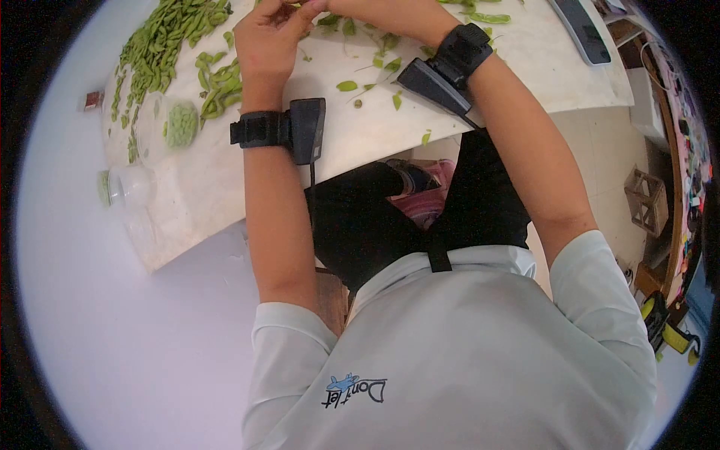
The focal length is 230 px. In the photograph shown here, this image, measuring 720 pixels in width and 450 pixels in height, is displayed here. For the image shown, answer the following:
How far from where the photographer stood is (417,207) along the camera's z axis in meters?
0.535

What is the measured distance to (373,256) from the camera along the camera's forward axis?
462 mm

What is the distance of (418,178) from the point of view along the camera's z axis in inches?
25.57

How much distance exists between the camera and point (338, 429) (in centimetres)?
14.7

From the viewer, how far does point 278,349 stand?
0.675ft

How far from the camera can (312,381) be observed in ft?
0.633

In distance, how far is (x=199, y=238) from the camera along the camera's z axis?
13.29 inches

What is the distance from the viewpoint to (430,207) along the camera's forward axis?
53.5 centimetres

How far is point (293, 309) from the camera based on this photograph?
0.243 metres
